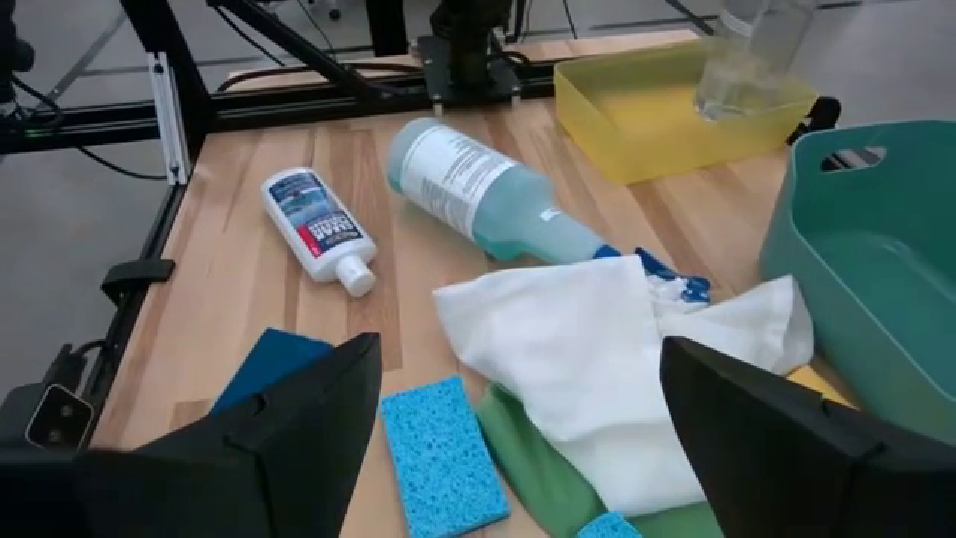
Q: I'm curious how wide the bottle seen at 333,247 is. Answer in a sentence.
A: The breadth of the bottle seen at 333,247 is about 2.5 inches.
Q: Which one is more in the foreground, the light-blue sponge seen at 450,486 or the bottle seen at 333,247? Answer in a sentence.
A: Out of the light-blue sponge seen at 450,486 and the bottle seen at 333,247, closest to the camera is the light-blue sponge.
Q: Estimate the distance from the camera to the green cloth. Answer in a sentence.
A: The green cloth is at a depth of 12.6 inches.
